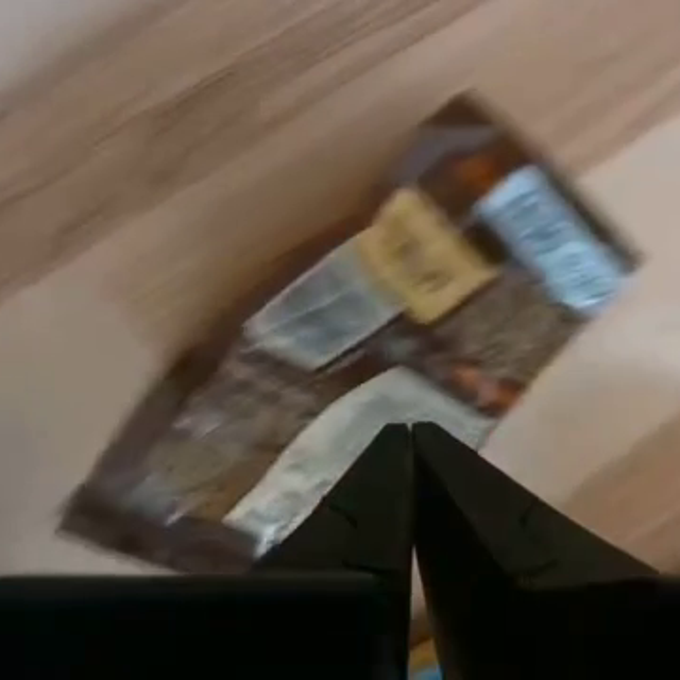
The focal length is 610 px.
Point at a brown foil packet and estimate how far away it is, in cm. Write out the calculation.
Pixel: (414, 314)
Opposite edges: (160, 564), (557, 181)
Size in pixels = √((557 − 160)² + (564 − 181)²) = 552 px
True size ≈ 12.3 cm
Distance = focal length × true size / size in pixels = 610 × 12.3 / 552 = 13.6 cm
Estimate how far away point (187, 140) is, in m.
0.110
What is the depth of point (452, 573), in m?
0.077
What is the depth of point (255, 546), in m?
0.148
